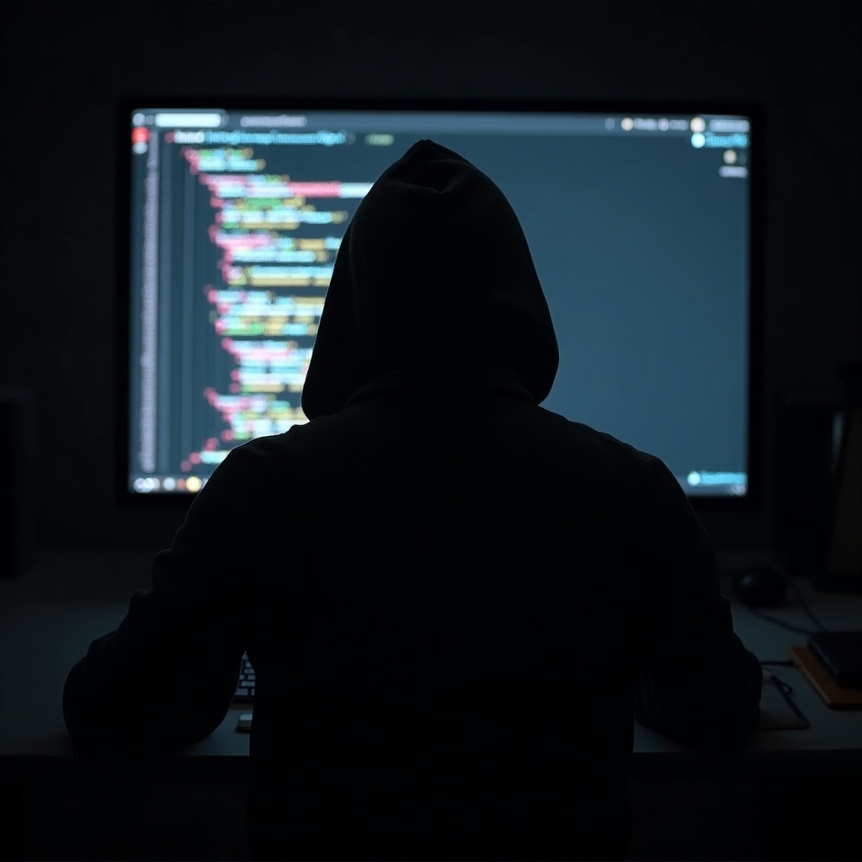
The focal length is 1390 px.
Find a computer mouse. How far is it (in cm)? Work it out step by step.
Location: (760, 586)
Opposite edges: (733, 582), (786, 589)
Size in pixels = sqrt((786 - 733)^2 + (589 - 582)^2) = 53 px
True size ≈ 7.0 cm
Distance from the camera = focal length * true size / size in pixels = 1390 * 7.0 / 53 = 183.6 cm
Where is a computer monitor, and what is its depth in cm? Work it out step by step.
Location: (580, 223)
Opposite edges: (123, 266), (757, 271)
Size in pixels = sqrt((757 - 123)^2 + (271 - 266)^2) = 634 px
True size ≈ 86.2 cm
Distance from the camera = focal length * true size / size in pixels = 1390 * 86.2 / 634 = 189.0 cm
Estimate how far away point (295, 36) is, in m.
2.06
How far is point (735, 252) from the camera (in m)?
1.91
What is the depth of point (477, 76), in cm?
207.1
